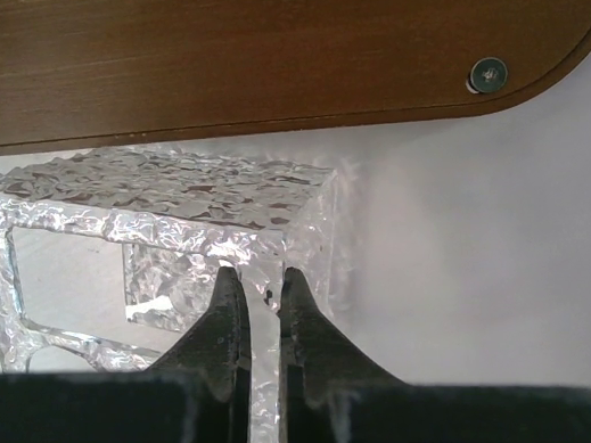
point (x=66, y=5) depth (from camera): 0.186 meters
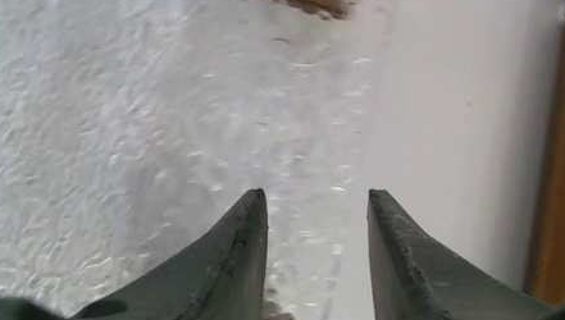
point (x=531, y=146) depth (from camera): 0.311 meters
